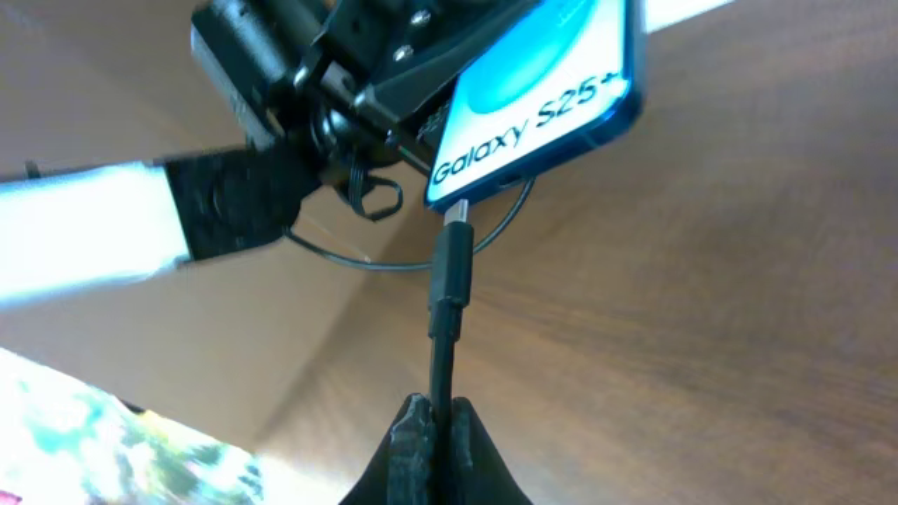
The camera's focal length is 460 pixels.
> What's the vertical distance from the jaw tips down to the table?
23 cm
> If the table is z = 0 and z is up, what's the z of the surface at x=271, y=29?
32 cm
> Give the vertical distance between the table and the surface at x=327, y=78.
28 cm
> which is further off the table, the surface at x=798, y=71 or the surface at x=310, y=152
The surface at x=310, y=152
